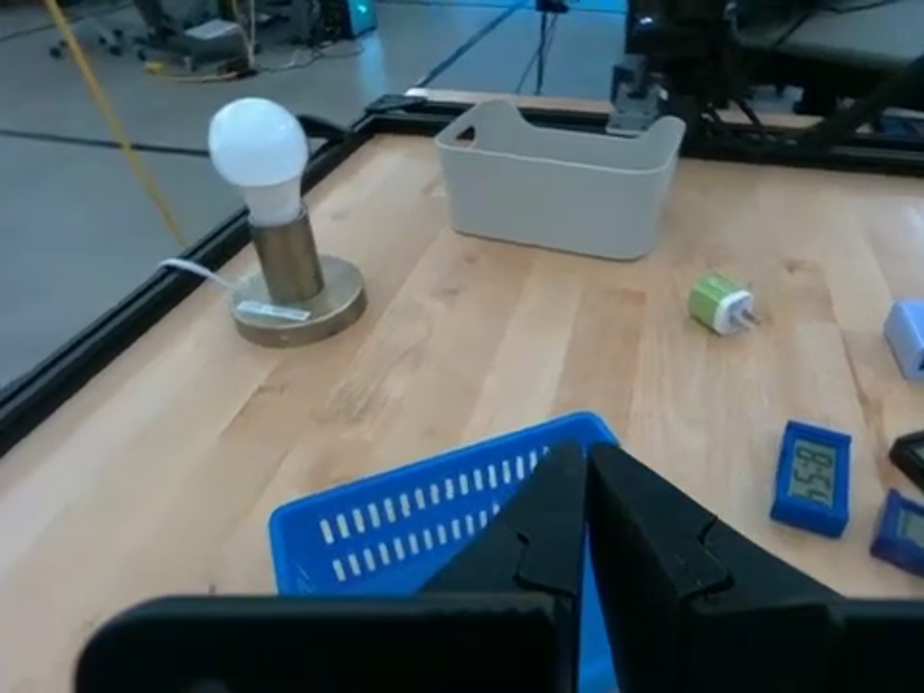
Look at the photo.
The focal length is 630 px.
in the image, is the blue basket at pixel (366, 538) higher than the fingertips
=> no
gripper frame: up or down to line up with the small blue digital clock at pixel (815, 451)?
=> down
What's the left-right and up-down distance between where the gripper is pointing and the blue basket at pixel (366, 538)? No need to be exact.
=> left 8 centimetres / down 12 centimetres
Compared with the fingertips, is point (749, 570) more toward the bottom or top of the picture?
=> bottom
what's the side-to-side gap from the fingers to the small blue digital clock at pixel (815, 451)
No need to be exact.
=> right 15 centimetres
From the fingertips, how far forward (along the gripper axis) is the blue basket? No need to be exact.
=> about 14 centimetres
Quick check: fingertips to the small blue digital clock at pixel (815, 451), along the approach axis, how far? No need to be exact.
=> about 21 centimetres
